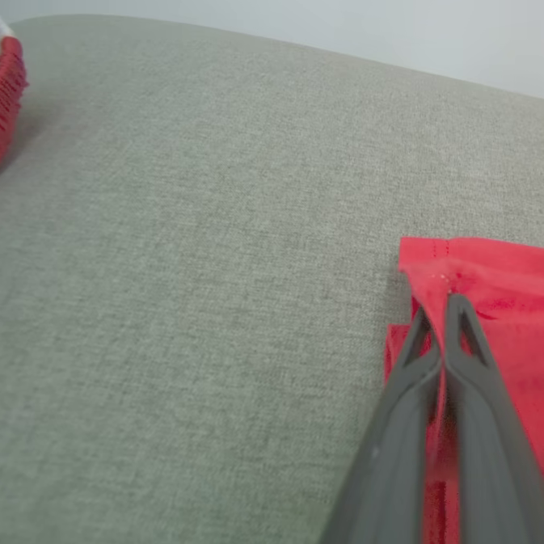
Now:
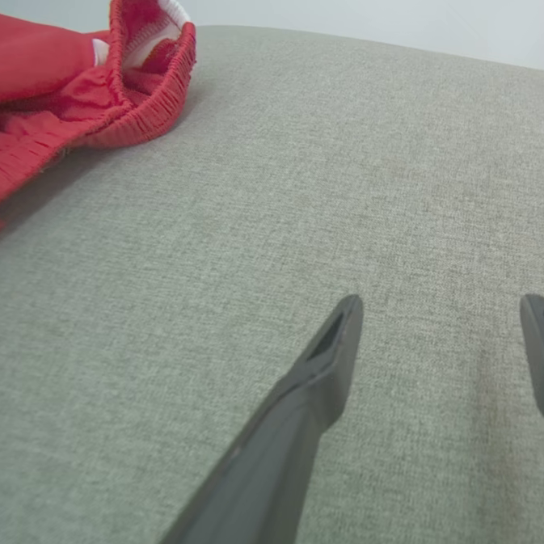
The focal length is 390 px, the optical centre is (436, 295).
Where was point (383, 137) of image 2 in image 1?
[277, 186]
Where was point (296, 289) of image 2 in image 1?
[140, 434]
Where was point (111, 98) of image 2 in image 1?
out of view
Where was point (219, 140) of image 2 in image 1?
[53, 195]
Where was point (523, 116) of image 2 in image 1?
[449, 153]
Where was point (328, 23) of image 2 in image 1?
[235, 11]
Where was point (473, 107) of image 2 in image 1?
[392, 140]
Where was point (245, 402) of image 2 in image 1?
out of view
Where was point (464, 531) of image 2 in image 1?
out of view
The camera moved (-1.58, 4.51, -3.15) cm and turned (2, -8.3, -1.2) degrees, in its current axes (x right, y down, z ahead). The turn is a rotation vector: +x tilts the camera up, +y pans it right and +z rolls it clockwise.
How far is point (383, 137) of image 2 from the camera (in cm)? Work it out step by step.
In image 1: (277, 186)
Lens distortion: small
Without the rotation = (277, 186) rotated by (-2, 8.3, 1.2) degrees = (343, 203)
Disparity in y = 203 - 137 = 66 px
Pixels from centre = 203 - 295 = -92 px
Depth = (focal length * move down - pixels from centre * move ahead) / disparity = (390 * 4.51 - (-92) * (-3.15)) / 66 = (1758.9 - 289.8) / 66 = 1469.1 / 66 = 22.3 cm
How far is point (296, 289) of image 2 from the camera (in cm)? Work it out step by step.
In image 1: (140, 434)
Lens distortion: too large to triangulate
Depth by eye: about 15.1 cm
